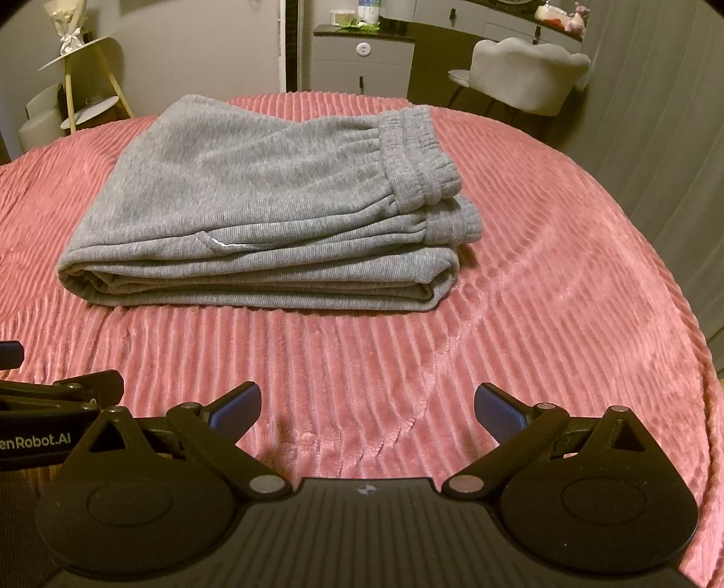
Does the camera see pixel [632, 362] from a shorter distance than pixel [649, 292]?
Yes.
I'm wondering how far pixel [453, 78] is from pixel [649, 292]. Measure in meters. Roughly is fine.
1.31m.
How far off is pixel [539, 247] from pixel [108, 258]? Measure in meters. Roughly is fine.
0.39m.
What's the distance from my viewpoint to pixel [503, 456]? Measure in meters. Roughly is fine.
0.06m.
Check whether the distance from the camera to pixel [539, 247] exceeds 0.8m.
No.
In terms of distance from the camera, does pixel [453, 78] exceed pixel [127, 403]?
Yes.
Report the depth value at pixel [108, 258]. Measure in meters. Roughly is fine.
0.19m.
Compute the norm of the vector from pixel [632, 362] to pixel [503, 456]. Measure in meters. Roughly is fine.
0.29m.
